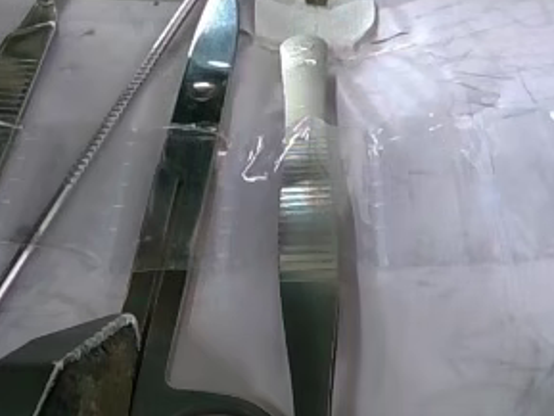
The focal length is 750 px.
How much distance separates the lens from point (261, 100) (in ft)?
0.435

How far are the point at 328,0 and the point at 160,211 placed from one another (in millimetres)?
66

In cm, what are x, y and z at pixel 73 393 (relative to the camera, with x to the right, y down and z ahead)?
(-2.2, 2.0, 7.8)

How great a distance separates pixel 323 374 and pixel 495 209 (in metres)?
0.042

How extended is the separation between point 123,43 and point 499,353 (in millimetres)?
89

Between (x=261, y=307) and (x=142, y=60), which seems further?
(x=142, y=60)

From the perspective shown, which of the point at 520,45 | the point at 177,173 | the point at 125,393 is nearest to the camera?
the point at 125,393

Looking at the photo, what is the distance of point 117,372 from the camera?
9.3 cm

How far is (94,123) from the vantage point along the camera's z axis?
0.128m

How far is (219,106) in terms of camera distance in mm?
132

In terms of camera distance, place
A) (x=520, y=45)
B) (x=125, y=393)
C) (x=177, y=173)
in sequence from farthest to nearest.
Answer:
(x=520, y=45)
(x=177, y=173)
(x=125, y=393)

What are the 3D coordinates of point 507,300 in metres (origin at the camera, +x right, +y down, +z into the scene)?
(0.033, 0.013, 0.106)

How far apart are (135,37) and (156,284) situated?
60mm

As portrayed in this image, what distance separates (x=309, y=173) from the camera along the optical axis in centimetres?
11.9

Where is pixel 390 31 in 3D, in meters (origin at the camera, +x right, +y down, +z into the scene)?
(0.022, -0.034, 0.150)

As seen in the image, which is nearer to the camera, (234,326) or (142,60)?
(234,326)

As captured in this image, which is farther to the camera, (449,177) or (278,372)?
(449,177)

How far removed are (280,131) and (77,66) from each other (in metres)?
0.041

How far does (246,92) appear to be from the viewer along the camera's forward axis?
13.5 cm

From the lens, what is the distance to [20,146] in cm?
12.4

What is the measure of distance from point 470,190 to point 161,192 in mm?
49

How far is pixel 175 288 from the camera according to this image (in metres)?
0.105

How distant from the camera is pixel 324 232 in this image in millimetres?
110
